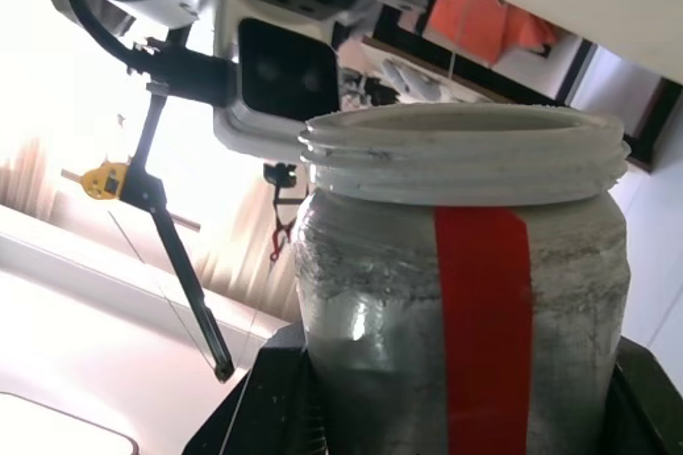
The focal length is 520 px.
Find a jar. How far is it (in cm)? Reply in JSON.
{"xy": [461, 234], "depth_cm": 6.1}
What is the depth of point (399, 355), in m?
0.065
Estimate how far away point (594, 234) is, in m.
0.064
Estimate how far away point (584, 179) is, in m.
0.064
